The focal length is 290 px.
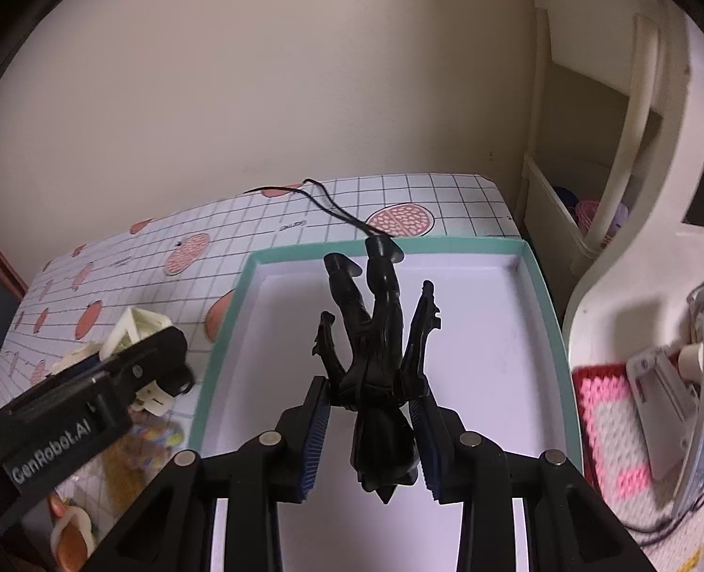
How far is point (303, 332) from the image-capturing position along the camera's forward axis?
0.698 ft

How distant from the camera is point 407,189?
0.317 metres

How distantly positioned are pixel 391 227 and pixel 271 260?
0.119 meters

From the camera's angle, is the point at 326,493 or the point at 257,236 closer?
the point at 326,493

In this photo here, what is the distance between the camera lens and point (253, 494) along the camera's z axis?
0.052 metres

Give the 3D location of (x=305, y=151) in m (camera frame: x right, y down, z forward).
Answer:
(-0.071, -0.202, 0.399)

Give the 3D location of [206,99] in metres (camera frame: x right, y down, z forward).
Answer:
(-0.218, -0.283, 0.328)

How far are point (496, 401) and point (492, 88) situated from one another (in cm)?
37.5

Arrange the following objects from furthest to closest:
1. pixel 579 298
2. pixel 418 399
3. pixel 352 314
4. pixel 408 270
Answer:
1. pixel 408 270
2. pixel 579 298
3. pixel 352 314
4. pixel 418 399

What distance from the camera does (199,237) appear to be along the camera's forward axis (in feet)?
1.096

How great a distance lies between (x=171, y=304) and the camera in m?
0.267

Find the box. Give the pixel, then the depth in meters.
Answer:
(545, 316), 0.163 meters

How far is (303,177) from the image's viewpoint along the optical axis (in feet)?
1.417

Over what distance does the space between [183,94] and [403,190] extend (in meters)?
0.369

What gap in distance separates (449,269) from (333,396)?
157mm

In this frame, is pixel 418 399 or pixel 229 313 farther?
pixel 229 313

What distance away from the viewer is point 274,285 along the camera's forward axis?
24.9cm

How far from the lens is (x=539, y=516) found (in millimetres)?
44
